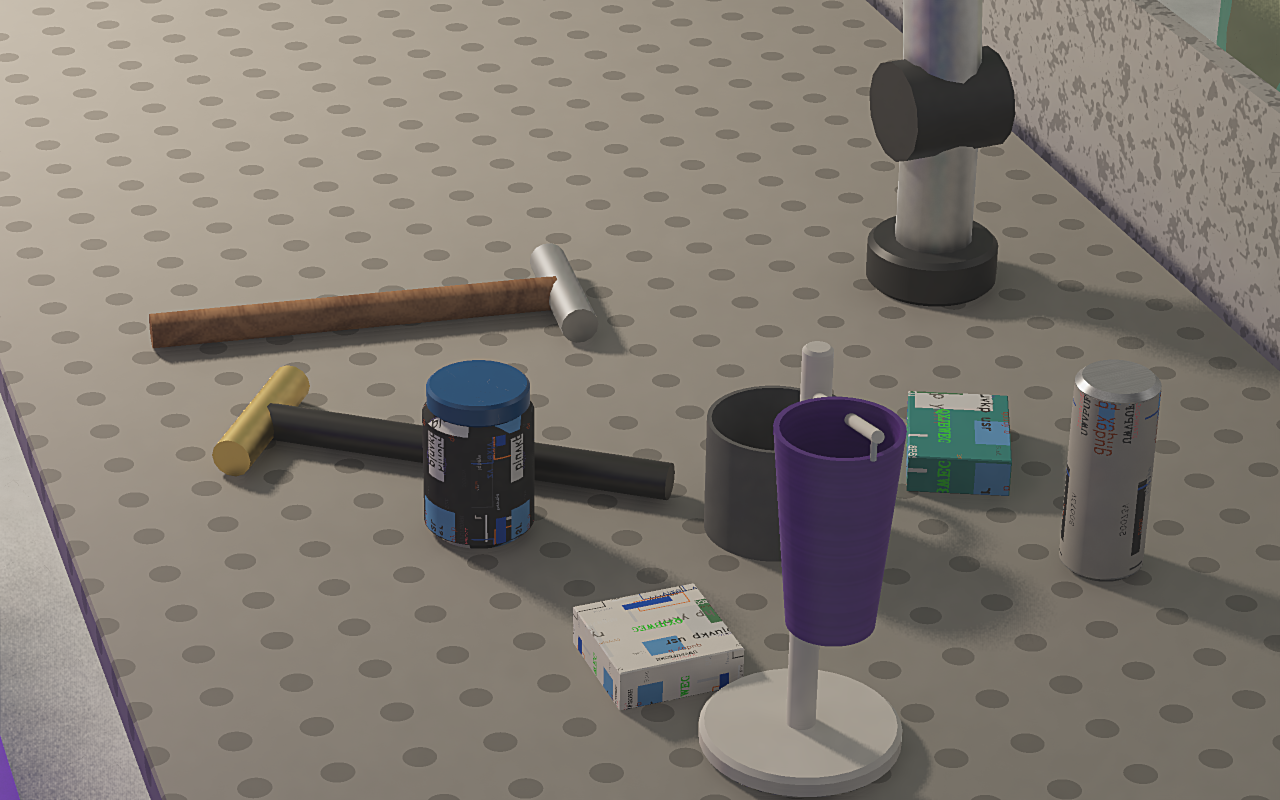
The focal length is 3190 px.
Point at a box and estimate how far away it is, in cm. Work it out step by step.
Location: (657, 646)
Edge pixels: (586, 660), (730, 632)
Apparent span = sqrt((730 - 586)**2 + (660 - 632)**2) = 147 px
True span ~ 8.7 cm
Distance = focal length * true span / apparent span = 3190 * 8.7 / 147 = 188.8 cm
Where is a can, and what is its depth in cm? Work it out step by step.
Location: (1109, 469)
Edge pixels: (1098, 580), (1120, 360)
Apparent span = sqrt((1120 - 1098)**2 + (580 - 360)**2) = 221 px
True span ~ 14.0 cm
Distance = focal length * true span / apparent span = 3190 * 14.0 / 221 = 202.1 cm
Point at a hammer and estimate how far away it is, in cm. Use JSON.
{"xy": [406, 442], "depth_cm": 210.7}
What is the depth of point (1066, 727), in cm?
186.0
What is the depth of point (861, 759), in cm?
180.4
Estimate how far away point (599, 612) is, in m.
1.912
